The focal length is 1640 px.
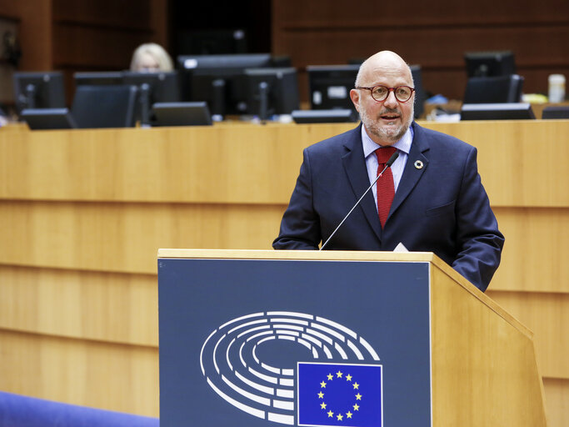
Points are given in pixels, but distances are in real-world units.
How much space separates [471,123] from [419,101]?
370 centimetres

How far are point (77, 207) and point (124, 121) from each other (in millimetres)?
2421

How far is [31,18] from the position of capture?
670 inches

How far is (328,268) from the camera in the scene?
120 inches

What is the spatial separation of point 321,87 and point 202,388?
709 centimetres

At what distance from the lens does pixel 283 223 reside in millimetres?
4250

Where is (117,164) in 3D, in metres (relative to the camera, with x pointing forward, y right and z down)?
(6.56, -0.67, -0.20)

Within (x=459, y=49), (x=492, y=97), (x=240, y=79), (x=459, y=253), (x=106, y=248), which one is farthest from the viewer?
(x=459, y=49)

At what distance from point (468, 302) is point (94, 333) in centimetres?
378

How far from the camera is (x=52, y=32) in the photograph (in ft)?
56.0

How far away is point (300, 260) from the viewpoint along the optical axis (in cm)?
307

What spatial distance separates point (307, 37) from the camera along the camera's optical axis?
1786cm

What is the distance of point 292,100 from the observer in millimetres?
10422

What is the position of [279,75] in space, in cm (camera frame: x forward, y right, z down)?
(1013, -3, -85)

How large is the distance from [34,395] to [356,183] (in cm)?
334

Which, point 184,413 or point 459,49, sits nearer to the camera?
point 184,413

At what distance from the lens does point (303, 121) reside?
7.50m

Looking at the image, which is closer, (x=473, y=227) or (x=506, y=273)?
(x=473, y=227)

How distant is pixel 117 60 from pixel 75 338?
12.5m

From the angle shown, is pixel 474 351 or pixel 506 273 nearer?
pixel 474 351

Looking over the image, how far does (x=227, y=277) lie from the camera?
3144 mm

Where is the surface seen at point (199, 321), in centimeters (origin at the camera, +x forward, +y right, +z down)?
(318, -17, 21)

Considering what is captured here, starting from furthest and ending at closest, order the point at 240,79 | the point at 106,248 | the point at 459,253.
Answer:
the point at 240,79 → the point at 106,248 → the point at 459,253
